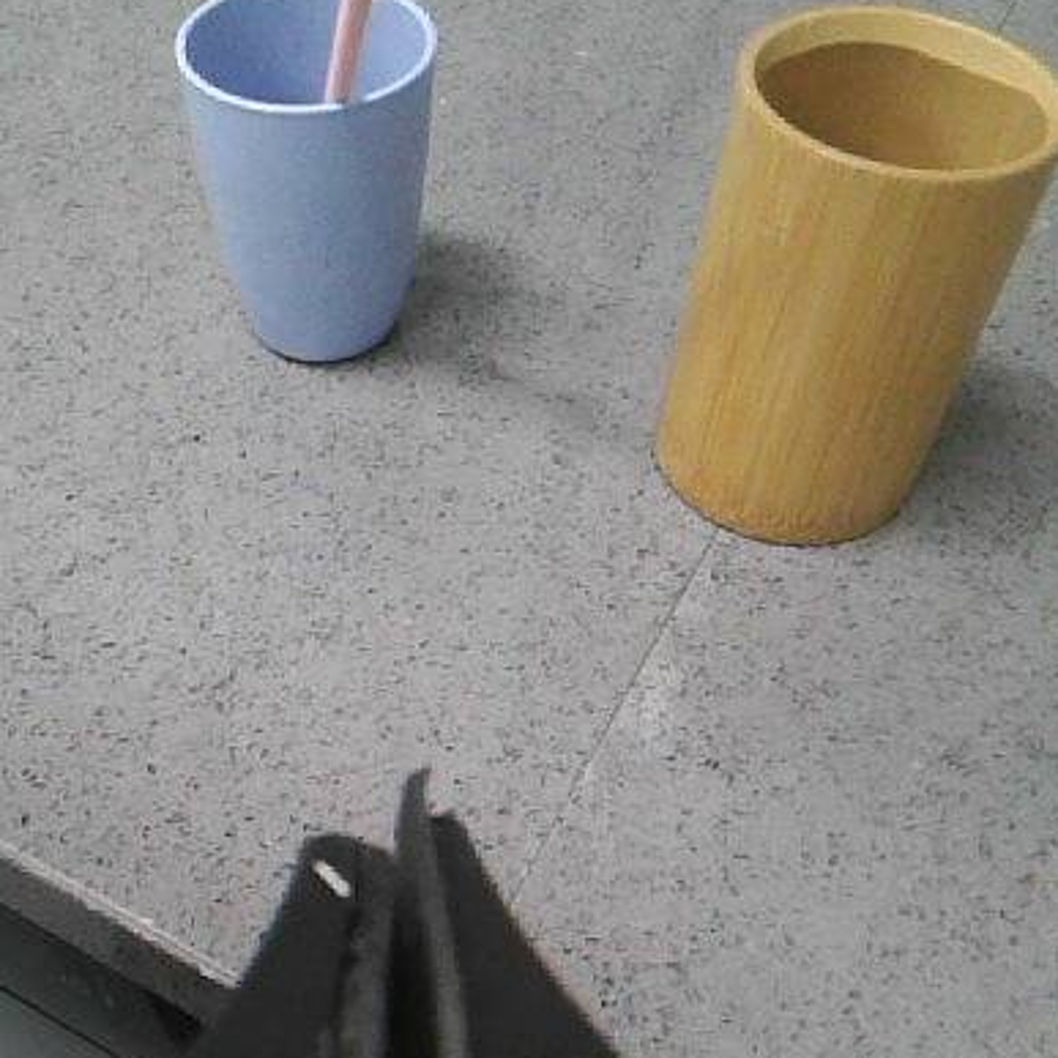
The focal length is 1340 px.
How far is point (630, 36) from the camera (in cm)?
61.4
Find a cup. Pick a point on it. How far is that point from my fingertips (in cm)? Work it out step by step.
Where the fingertips would meet: pixel (397, 933), depth ≈ 11.7 cm
Cup: pixel (898, 138), depth ≈ 38.1 cm
Forward = object depth − fingertip depth = 38.1 − 11.7 = 26.4 cm
Right of the fingertips ≈ 14.7 cm
Down from the fingertips ≈ -15.2 cm
Distance = √(forward² + right² + down²) = √(26.4² + 14.7² + (-15.2)²) = 33.8 cm
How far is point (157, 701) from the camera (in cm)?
38.0
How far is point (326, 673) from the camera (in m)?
0.385
